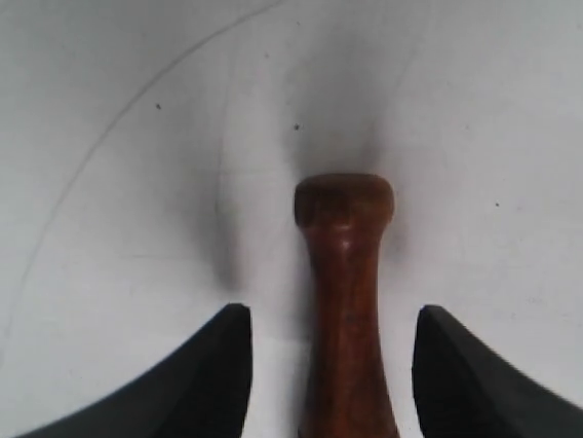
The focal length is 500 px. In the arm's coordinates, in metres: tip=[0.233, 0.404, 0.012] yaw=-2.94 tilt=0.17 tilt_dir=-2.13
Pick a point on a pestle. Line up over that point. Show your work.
Pestle: pixel (347, 338)
Spot straight below the gripper: (333, 369)
Gap right in the picture: about 0.003 m
Gap up in the picture: about 0.009 m
Picture right, in the arm's axes = (cos(yaw), sin(yaw)) = (cos(-2.94), sin(-2.94)) = (-0.980, -0.200)
Picture up, in the arm's axes = (-sin(yaw), cos(yaw)) = (0.200, -0.980)
Move = gap right * picture right + gap up * picture up = 0.003 * (-0.980, -0.200) + 0.009 * (0.200, -0.980) = (-0.001, -0.009) m
Goal = tip + move = (0.233, 0.404) + (-0.001, -0.009) = (0.232, 0.395) m
Length of the move = sqrt((-0.001)^2 + (-0.009)^2) = 0.009 m
Lined up to begin with (within 0.02 m)? 0.009 < 0.02, so yes
